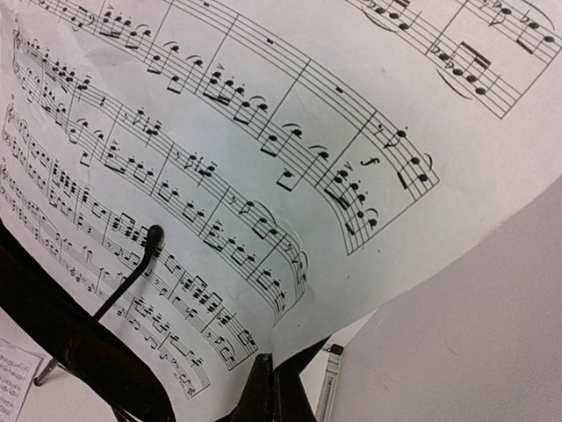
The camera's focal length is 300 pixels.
shift to point the gripper at the page at (320, 151) - Right 0.5 in; up 2.7 in
forward gap from the jaw tips along the tool axis to the page at (320, 151) - 0.6 in
